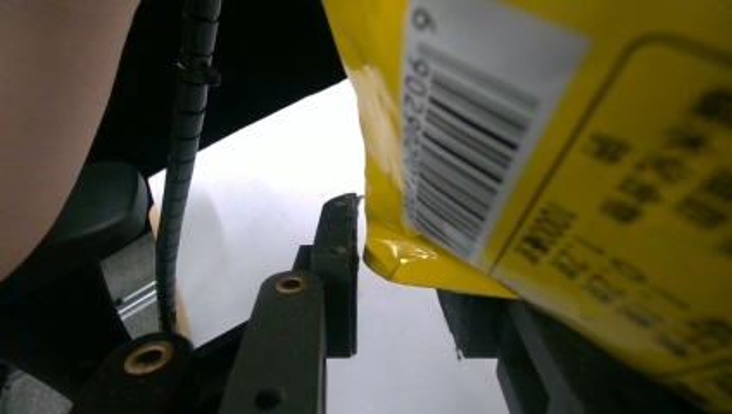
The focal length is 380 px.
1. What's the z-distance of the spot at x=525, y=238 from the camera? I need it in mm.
66 mm
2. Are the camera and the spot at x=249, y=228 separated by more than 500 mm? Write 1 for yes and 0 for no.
0
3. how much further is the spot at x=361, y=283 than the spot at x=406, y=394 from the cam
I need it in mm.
49 mm
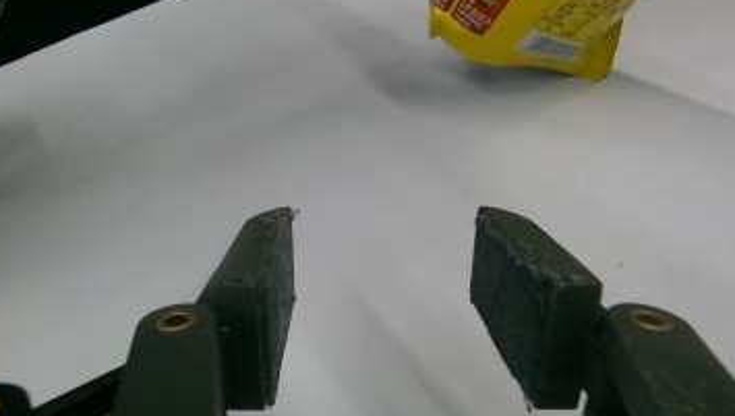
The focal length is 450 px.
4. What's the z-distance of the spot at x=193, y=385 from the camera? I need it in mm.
54 mm
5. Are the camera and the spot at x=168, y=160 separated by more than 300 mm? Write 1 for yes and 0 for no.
0
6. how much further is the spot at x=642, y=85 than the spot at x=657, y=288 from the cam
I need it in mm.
68 mm
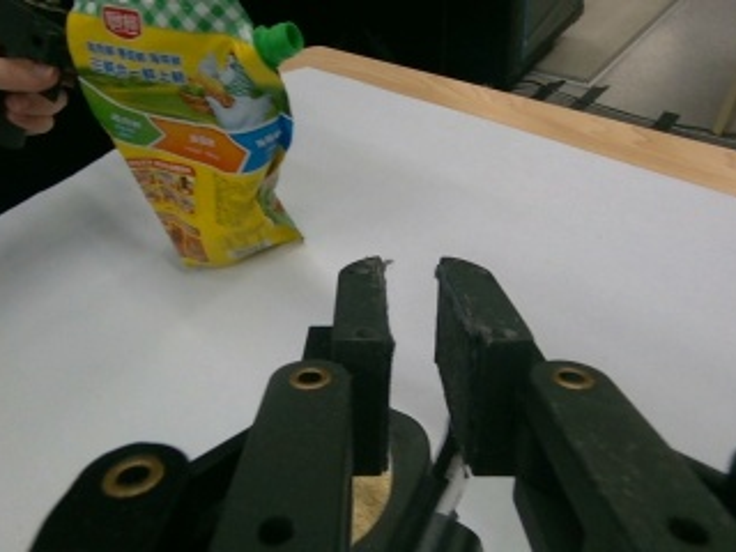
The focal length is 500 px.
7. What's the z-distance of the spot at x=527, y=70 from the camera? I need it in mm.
1741 mm
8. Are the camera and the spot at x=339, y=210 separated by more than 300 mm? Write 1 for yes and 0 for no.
1
